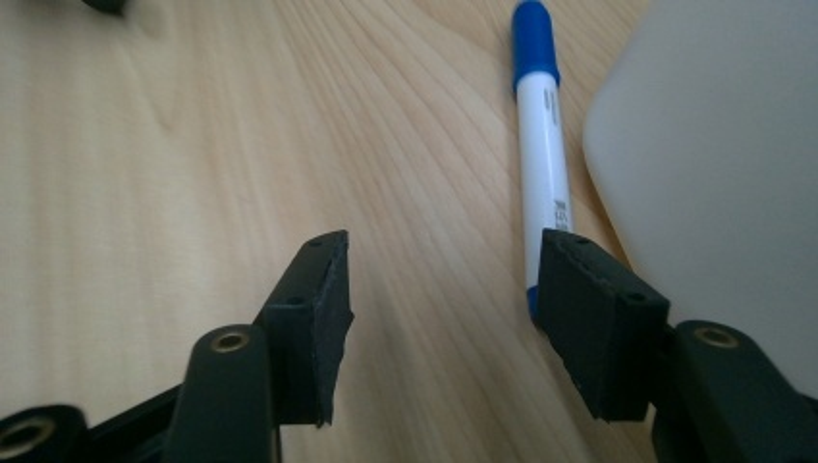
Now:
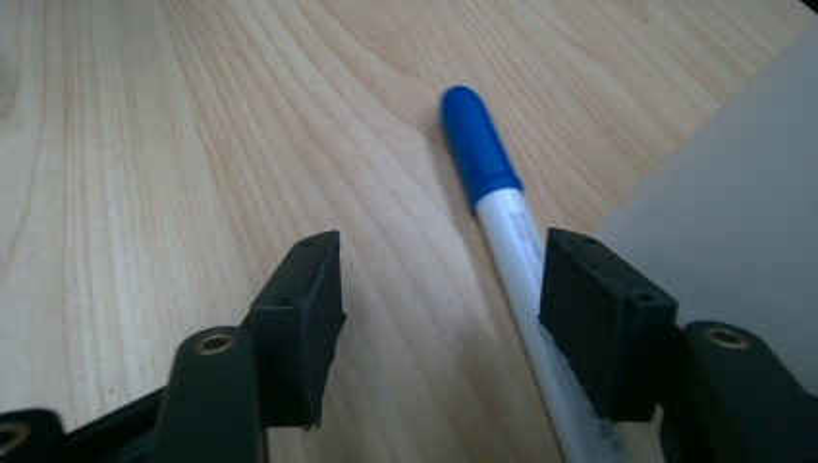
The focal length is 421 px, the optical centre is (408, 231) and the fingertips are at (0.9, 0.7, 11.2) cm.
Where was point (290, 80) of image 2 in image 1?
[365, 15]
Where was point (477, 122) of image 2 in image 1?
[535, 25]
